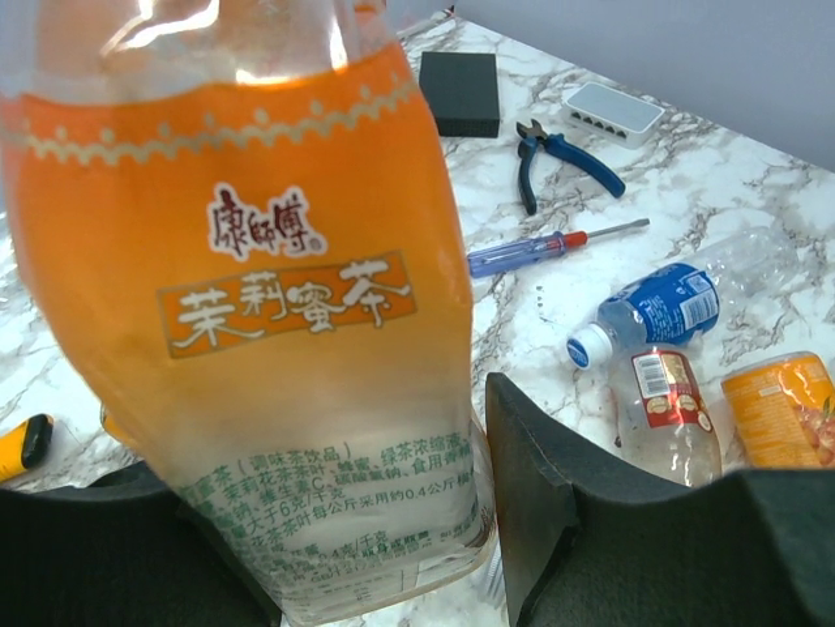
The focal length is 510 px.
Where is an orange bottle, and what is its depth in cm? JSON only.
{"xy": [236, 231], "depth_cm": 6.2}
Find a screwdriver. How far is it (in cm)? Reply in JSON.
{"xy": [523, 254], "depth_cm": 47.2}
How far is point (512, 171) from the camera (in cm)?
57.0
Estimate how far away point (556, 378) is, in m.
0.412
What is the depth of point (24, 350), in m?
0.428
